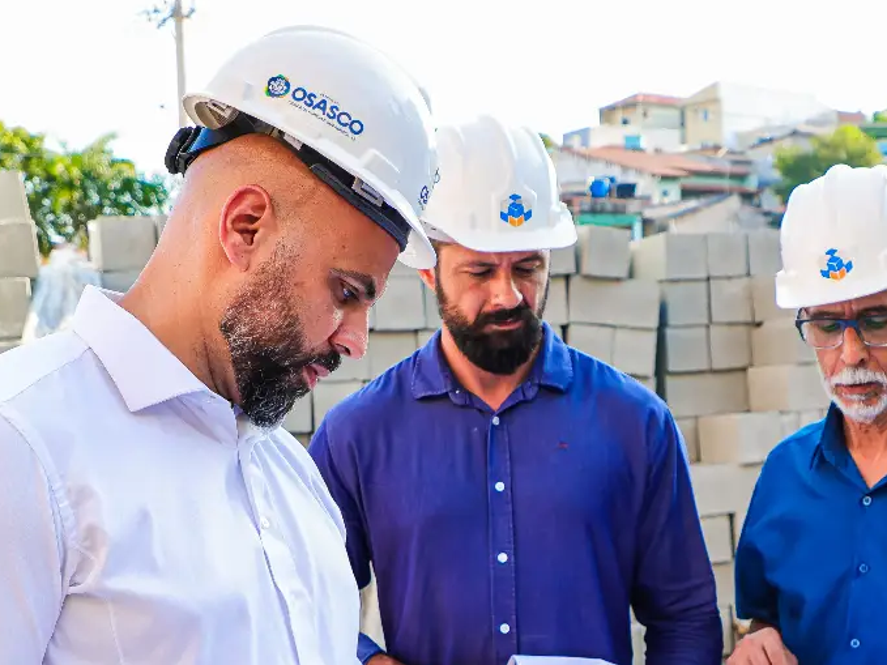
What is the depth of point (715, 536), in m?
7.145
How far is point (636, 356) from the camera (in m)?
7.199
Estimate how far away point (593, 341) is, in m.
7.043
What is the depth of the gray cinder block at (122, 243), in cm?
642.6
